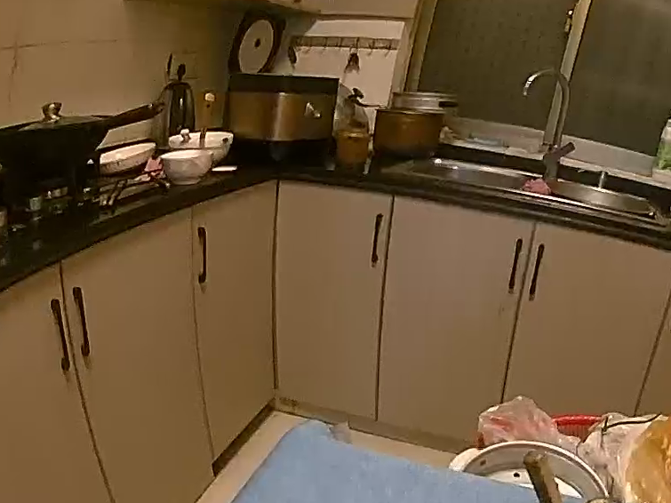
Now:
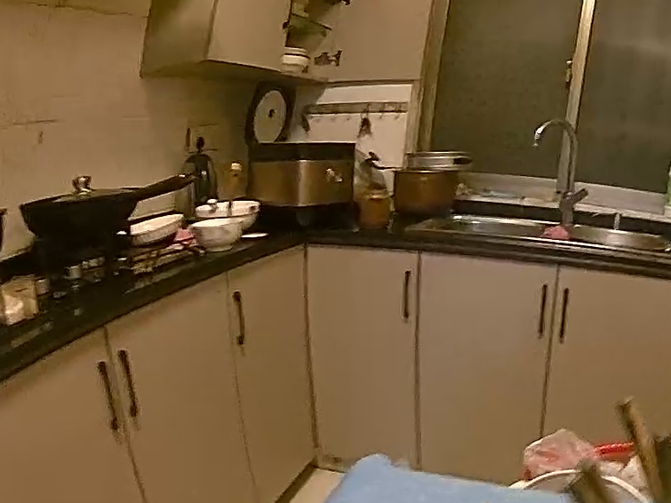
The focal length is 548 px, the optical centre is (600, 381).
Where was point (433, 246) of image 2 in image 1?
[408, 191]
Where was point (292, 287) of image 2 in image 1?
[260, 224]
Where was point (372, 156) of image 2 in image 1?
[356, 93]
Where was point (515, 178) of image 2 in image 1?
[502, 126]
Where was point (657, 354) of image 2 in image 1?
[629, 321]
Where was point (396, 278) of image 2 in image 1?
[368, 221]
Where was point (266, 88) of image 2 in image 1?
[254, 17]
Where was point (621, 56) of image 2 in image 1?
[625, 12]
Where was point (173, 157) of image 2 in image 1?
[152, 84]
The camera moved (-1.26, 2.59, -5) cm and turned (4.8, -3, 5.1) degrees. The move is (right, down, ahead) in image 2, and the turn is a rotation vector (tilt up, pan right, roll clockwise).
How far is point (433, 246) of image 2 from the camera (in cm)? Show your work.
In image 1: (408, 191)
Lens distortion: too large to triangulate
Estimated depth ≈ 135.4 cm
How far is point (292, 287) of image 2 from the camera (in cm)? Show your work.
In image 1: (260, 224)
Lens distortion: too large to triangulate
Estimated depth ≈ 132.2 cm
